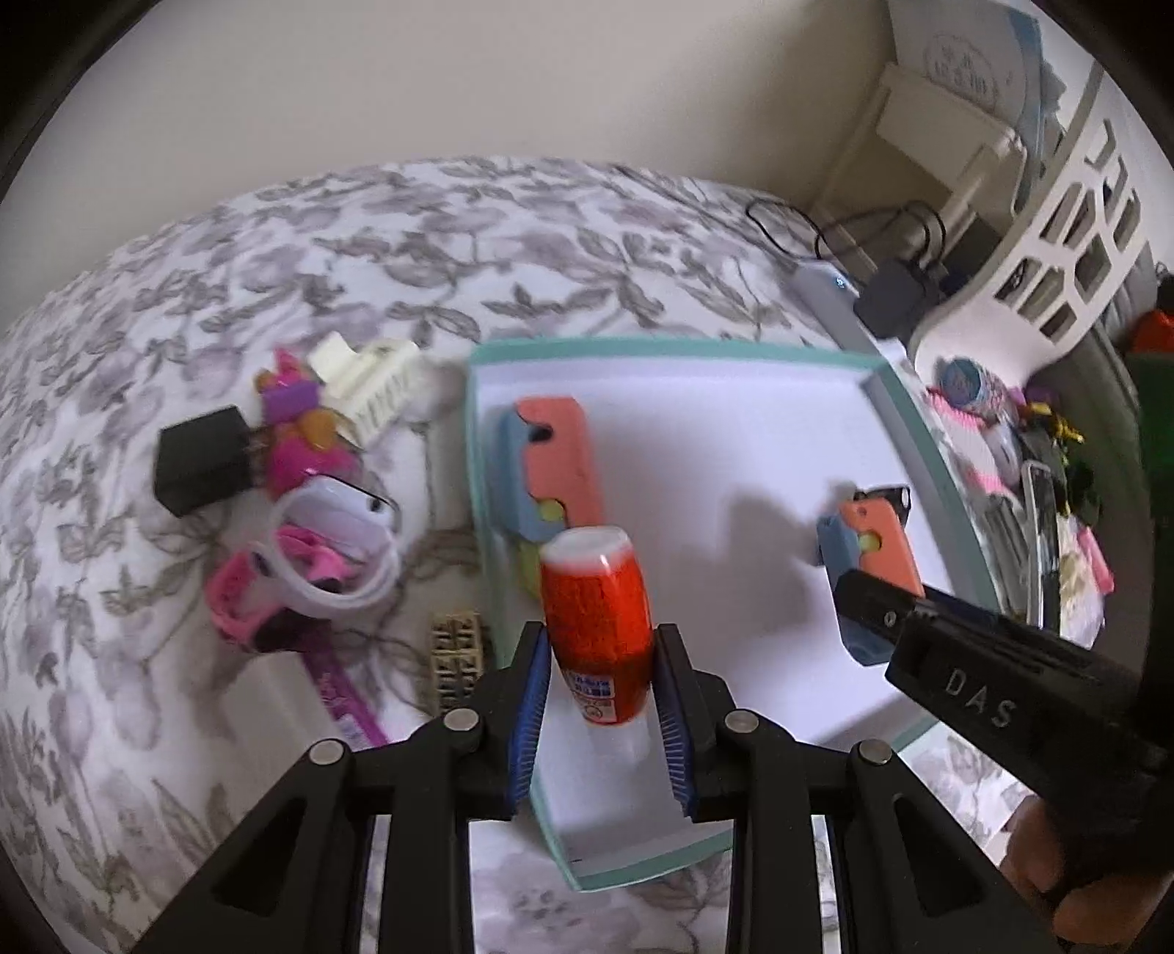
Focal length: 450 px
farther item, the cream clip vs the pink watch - the cream clip
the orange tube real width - 2.6 cm
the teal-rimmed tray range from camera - 20.4 cm
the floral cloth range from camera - 25.9 cm
